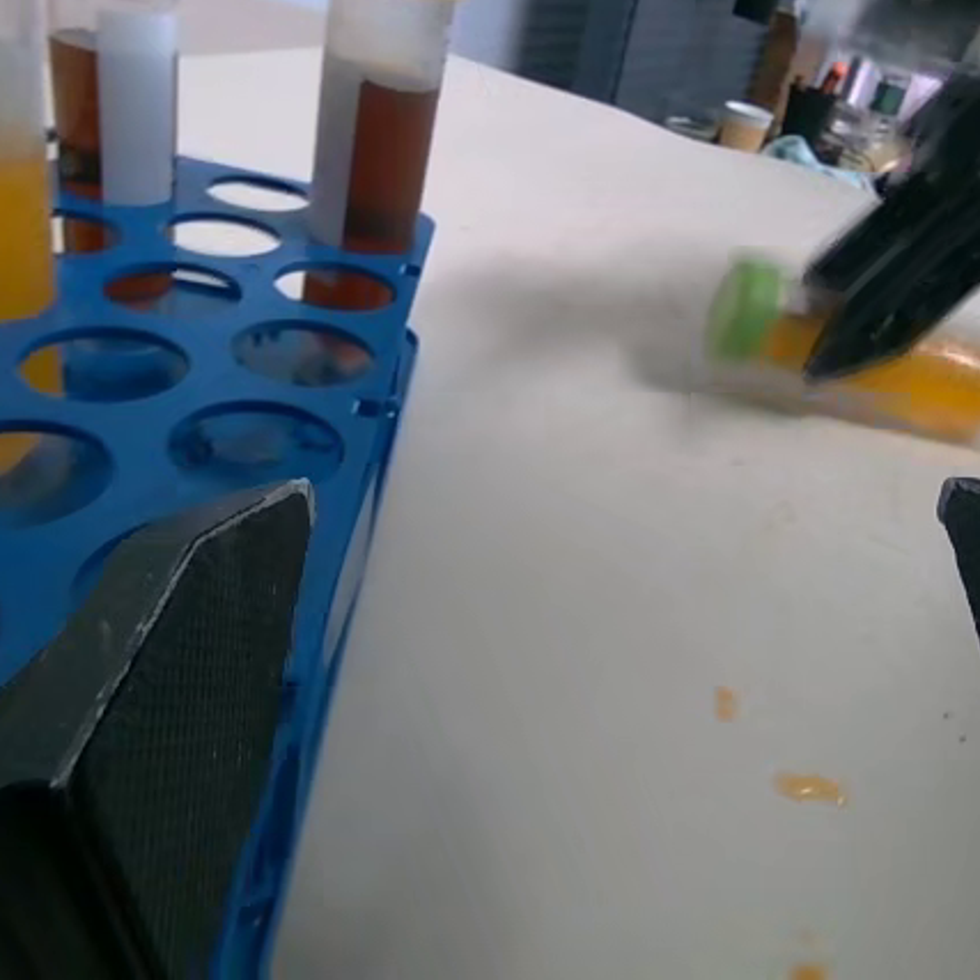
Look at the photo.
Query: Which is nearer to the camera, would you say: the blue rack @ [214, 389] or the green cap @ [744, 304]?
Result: blue rack
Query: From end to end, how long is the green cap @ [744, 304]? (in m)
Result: 0.035
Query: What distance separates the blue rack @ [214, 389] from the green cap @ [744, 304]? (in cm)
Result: 19.1
